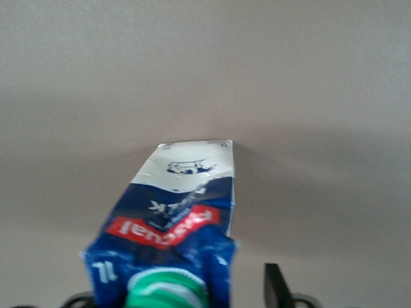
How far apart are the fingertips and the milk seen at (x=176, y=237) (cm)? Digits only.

5

